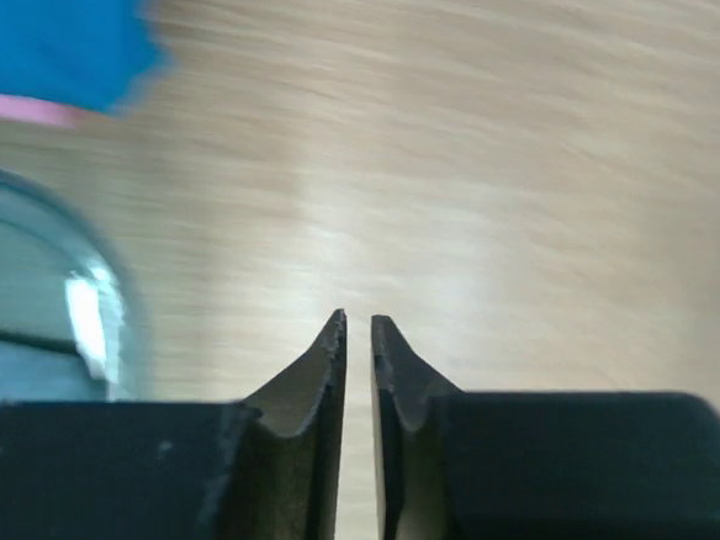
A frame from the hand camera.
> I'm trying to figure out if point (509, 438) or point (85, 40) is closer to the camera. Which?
Point (509, 438)
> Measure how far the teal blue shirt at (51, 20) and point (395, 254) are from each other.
Approximately 221 mm
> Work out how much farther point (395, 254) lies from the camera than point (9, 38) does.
Approximately 134 mm
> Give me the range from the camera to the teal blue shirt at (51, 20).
Approximately 203 mm
